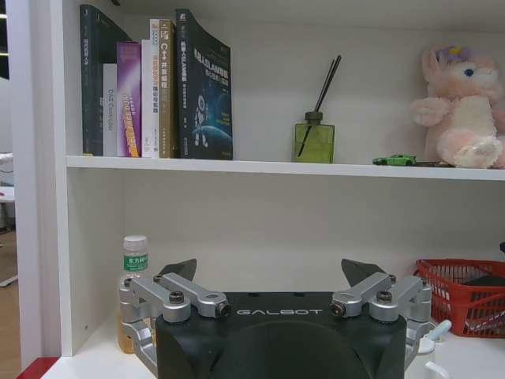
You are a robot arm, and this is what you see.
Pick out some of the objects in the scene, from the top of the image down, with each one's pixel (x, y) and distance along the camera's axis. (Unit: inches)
1. book: [154, 24]; 19.6 in
2. book: [99, 35]; 21.4 in
3. book: [129, 54]; 21.5 in
4. book: [203, 61]; 23.7 in
5. book: [110, 69]; 22.0 in
6. pink plush toy: [462, 116]; 25.1 in
7. book: [168, 129]; 21.2 in
8. green glass diffuser bottle: [313, 140]; 27.8 in
9. book: [148, 147]; 22.0 in
10. green toy car: [399, 159]; 21.7 in
11. red plastic basket: [475, 311]; 24.4 in

